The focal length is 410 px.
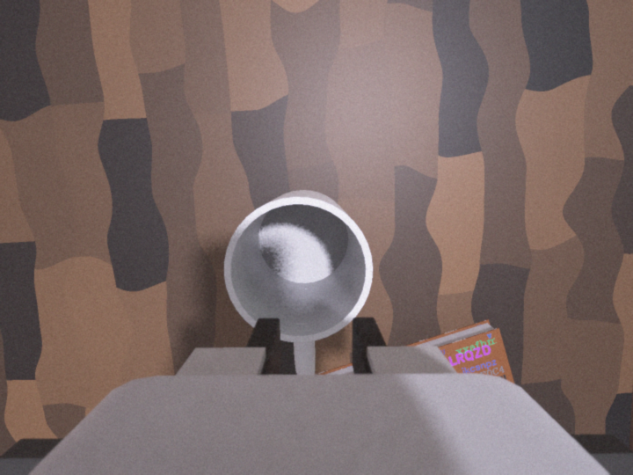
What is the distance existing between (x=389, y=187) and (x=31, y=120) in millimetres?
239

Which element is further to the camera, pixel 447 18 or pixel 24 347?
pixel 24 347

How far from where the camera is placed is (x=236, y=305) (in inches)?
7.23

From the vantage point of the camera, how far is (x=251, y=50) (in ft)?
0.855

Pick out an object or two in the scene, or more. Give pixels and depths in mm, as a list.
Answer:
- mug (299, 269): 278 mm

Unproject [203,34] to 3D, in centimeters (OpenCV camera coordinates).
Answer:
(-7.2, -12.9, 25.9)

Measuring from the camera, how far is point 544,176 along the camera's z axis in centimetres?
27.4

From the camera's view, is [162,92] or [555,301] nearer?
[162,92]

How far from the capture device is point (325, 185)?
27.4 cm

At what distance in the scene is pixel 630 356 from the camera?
29.3cm

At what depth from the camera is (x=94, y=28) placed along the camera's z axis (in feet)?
0.846

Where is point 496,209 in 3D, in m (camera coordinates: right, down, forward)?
(0.122, -0.019, 0.277)

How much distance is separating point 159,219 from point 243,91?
0.336ft

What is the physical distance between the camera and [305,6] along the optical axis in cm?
25.7

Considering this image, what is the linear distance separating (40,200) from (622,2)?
40.0 cm

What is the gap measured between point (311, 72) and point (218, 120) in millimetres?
68

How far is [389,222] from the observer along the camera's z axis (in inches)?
10.93

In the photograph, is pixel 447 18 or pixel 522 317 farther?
pixel 522 317
